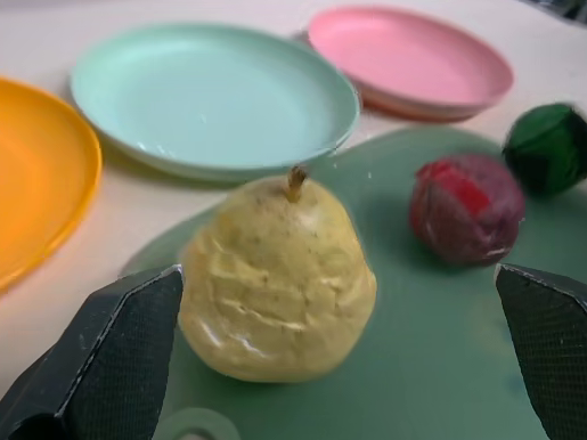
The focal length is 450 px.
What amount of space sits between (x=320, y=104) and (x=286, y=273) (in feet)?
0.752

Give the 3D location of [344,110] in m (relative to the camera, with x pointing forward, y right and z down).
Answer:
(0.325, 0.036, -0.078)

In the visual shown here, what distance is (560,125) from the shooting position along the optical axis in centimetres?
27.3

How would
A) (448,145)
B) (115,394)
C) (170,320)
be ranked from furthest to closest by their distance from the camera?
(448,145) → (170,320) → (115,394)

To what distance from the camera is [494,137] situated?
36.0 centimetres

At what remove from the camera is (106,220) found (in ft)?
0.761

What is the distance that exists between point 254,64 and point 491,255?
0.795ft

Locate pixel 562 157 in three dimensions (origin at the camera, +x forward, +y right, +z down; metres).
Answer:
(0.274, 0.164, -0.038)

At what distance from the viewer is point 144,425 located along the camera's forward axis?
2.96 inches

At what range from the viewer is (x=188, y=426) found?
0.532 feet

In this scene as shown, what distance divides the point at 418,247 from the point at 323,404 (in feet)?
0.361

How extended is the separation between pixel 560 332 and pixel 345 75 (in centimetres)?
31.0

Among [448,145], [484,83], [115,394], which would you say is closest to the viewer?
[115,394]

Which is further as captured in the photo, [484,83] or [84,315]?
[484,83]

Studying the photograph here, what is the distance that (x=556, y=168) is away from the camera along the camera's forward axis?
0.910ft

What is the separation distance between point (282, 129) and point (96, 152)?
0.123 metres

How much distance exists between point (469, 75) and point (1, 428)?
0.460 meters

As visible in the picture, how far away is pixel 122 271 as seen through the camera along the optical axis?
21.0cm

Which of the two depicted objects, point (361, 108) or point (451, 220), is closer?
point (451, 220)

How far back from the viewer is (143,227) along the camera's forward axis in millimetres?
232

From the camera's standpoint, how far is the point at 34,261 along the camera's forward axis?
193 millimetres

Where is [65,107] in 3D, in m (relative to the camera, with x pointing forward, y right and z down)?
(0.271, -0.135, -0.066)
